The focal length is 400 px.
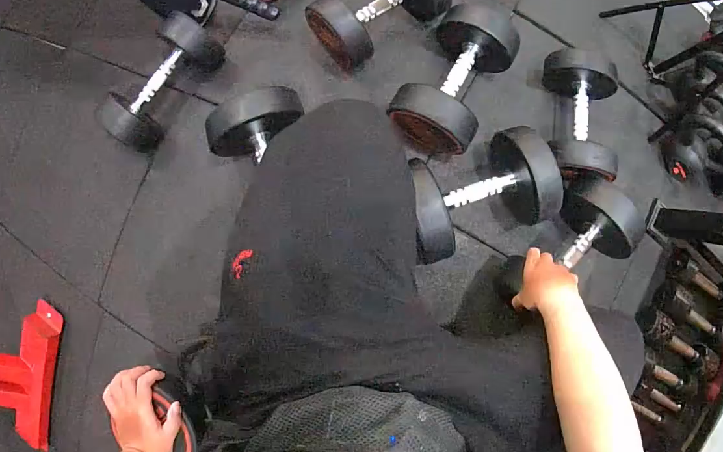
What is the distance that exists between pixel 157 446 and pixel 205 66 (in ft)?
2.34

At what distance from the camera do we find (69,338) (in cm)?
76.4

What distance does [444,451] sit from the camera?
0.32m

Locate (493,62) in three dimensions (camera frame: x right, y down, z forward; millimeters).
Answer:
(243, -323, 697)

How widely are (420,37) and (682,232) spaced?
74.2 cm

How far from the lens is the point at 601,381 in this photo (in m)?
0.33

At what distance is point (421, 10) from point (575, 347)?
0.67 m

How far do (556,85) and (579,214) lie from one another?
272 millimetres

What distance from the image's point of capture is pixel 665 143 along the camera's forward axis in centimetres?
72.8

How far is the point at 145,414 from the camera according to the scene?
0.46m

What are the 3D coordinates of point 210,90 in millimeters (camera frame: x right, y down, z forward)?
(-313, -288, 754)

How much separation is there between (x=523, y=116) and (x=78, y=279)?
105.4cm

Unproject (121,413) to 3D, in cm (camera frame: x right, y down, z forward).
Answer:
(-36.2, 25.3, 46.1)

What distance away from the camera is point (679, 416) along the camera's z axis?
2.201ft

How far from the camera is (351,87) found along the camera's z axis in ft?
2.56

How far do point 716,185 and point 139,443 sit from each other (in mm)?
1266

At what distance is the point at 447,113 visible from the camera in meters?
0.62

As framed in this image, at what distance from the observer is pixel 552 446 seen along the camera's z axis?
1.289 ft
